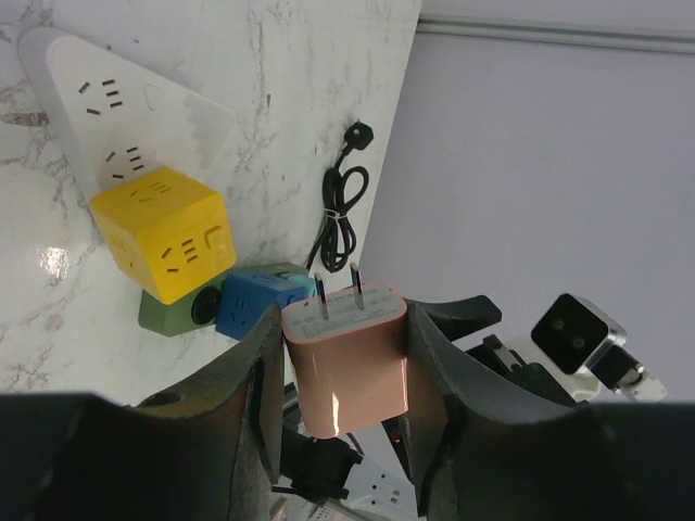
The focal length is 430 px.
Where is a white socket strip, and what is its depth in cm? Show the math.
Position in the image: (124, 122)
Edge pixels: (78, 183), (135, 65)
Size in pixels = sqrt((135 - 78)^2 + (183 - 65)^2) = 131 px
Physical size ≈ 8.4 cm
Depth = focal length * physical size / size in pixels = 430 * 8.4 / 131 = 27.6 cm
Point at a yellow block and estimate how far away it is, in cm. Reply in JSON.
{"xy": [163, 223], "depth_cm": 24.4}
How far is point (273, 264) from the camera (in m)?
0.54
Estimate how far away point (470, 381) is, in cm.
8.1
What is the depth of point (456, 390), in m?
0.08
